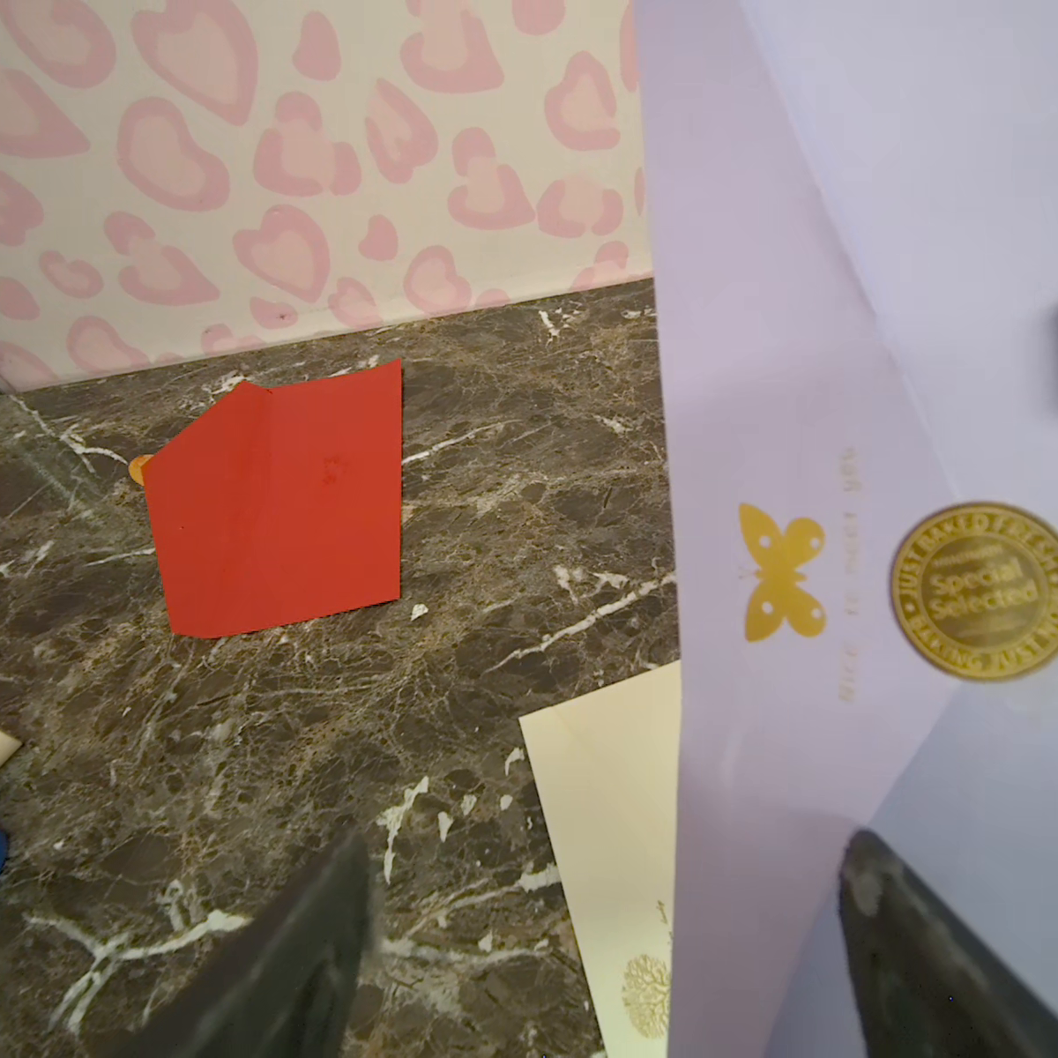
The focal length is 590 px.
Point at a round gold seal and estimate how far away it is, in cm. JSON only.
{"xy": [985, 592], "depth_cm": 8.1}
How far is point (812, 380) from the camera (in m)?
0.087
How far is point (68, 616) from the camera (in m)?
0.355
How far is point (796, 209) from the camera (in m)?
0.086
